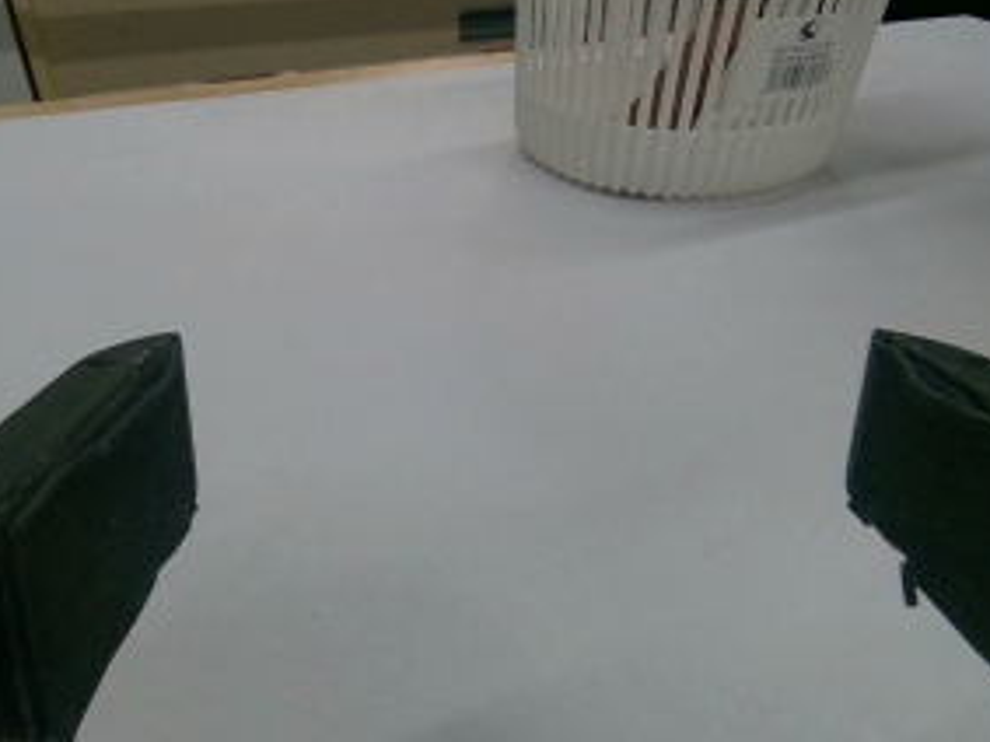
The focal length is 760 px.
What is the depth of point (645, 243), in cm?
28.4
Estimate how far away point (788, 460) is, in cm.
19.0
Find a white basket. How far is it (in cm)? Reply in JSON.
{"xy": [697, 33], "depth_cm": 27.0}
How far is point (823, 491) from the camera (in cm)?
18.1
